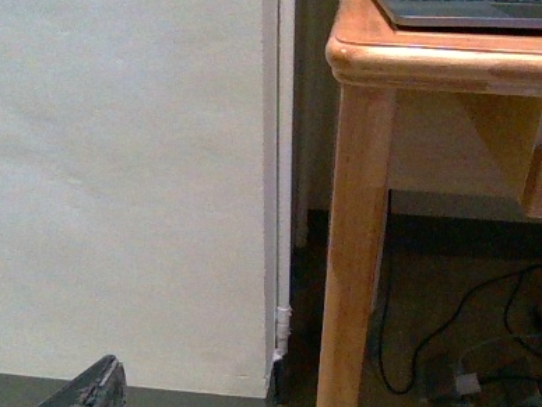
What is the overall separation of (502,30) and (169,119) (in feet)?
1.417

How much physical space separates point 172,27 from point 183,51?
2.8cm

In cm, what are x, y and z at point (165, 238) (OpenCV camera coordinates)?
(-14.7, 5.0, 79.1)

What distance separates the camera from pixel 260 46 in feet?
2.186

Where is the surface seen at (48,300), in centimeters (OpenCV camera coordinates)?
(-34.3, 14.9, 86.2)

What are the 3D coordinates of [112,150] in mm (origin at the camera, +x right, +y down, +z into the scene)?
(-204, -67, 739)

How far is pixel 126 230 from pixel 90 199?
6.3 centimetres

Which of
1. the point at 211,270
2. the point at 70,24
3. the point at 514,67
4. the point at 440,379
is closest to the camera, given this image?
the point at 514,67

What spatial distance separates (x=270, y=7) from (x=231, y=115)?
0.432 ft

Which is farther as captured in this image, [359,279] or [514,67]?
[359,279]

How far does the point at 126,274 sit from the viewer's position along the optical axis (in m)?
0.823

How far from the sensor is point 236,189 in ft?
2.462

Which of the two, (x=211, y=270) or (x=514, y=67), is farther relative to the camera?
(x=211, y=270)

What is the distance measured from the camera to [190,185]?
0.751 metres

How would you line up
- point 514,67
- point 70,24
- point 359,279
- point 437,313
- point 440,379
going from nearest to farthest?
1. point 514,67
2. point 359,279
3. point 70,24
4. point 440,379
5. point 437,313

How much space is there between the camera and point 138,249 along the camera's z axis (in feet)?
2.634

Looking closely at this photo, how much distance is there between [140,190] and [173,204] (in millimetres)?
48

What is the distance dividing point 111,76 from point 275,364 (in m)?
0.539

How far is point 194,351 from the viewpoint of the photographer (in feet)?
2.870

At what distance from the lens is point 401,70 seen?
1.139 feet

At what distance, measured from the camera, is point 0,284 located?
0.860m

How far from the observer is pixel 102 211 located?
0.781 metres

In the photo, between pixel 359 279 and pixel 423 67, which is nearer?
pixel 423 67
